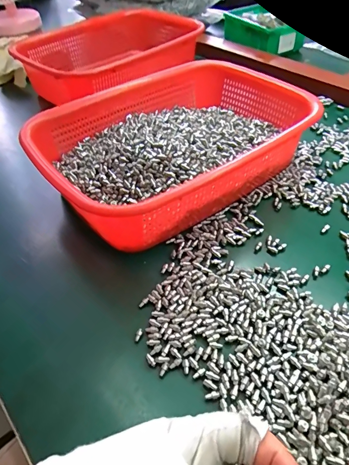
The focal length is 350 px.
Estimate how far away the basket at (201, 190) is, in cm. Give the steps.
Edge pixels: (75, 212), (312, 94)
True size ≈ 29.5 cm
Size in pixels = √((312 - 75)² + (212 - 94)²) = 265 px
Distance from the camera = focal length × true size / size in pixels = 350 × 29.5 / 265 = 39.0 cm
